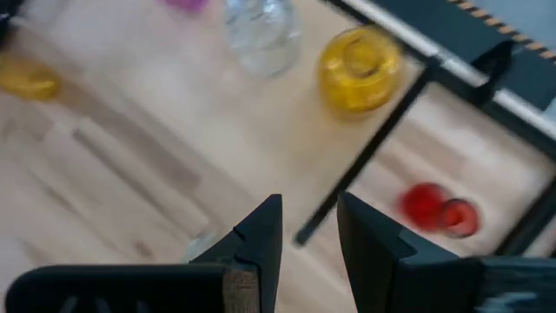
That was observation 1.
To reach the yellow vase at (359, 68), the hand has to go right.
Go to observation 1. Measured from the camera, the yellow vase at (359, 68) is 20.1 cm away.
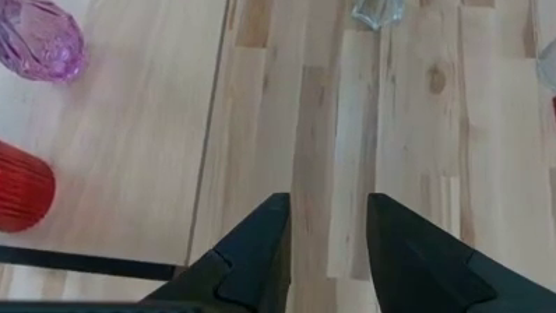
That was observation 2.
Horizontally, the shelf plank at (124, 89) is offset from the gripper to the left.
